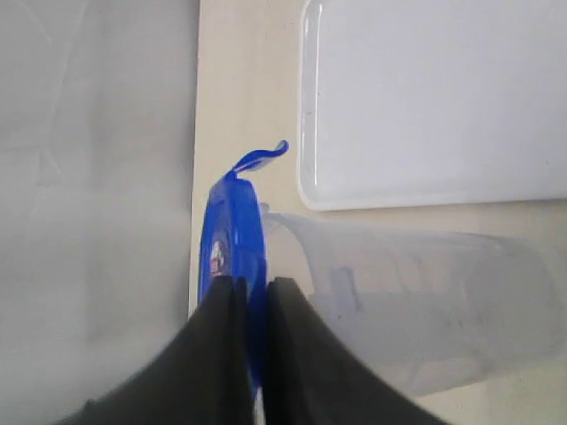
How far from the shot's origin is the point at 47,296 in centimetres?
56.8

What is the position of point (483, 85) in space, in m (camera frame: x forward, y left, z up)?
(0.306, -0.116, 0.074)

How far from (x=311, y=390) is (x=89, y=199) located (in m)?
0.570

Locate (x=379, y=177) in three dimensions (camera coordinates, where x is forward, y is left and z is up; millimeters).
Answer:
(376, -69, 25)

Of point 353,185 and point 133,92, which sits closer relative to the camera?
point 353,185

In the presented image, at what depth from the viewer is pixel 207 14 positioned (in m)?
0.644

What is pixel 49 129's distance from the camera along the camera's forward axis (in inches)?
22.49

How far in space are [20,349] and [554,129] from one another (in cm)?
54.2

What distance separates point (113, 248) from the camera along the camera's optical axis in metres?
0.607

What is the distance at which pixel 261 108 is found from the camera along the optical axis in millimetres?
523

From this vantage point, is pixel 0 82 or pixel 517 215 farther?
pixel 0 82

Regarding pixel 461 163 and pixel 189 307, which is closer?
pixel 461 163

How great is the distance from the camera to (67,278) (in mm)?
580

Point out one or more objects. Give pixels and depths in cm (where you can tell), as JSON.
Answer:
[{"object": "clear container", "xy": [432, 299]}, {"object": "blue lid", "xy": [231, 227]}, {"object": "tray", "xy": [453, 90], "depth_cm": 32.4}]

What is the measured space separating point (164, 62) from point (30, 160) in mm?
201

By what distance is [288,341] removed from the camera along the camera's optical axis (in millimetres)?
89

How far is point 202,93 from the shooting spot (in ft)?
2.143

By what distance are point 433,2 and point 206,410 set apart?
0.335 meters
